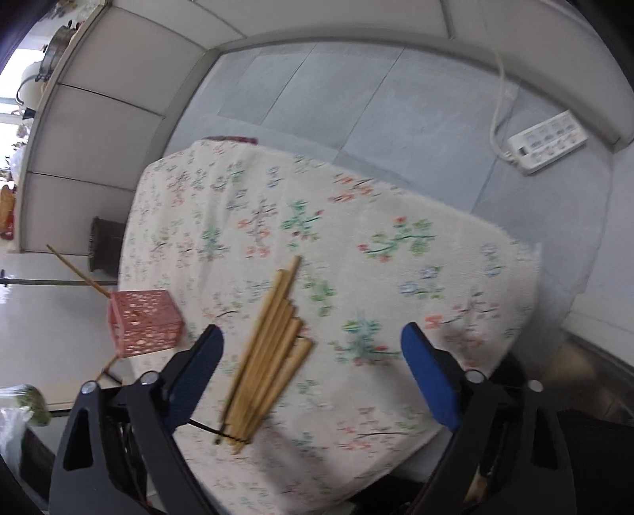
Taking depth into account, the surface at (393, 131) and the holder at (142, 324) are 55.2 cm apart.
The distance from the camera to the holder at (142, 324) is 25.7 cm.
Between the surface at (353, 151) and the surface at (424, 238), the distance is 38.6 cm.
The surface at (314, 261) and the surface at (177, 330) differ in depth, and the closer of them is the surface at (314, 261).
Between the surface at (424, 238) and the surface at (393, 131), the one that comes first in depth is the surface at (424, 238).
